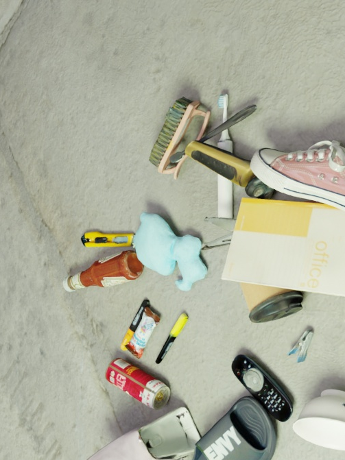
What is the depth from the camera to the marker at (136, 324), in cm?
126.0
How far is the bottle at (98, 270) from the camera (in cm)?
128.8
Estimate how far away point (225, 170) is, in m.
1.02
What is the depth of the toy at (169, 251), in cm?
117.7
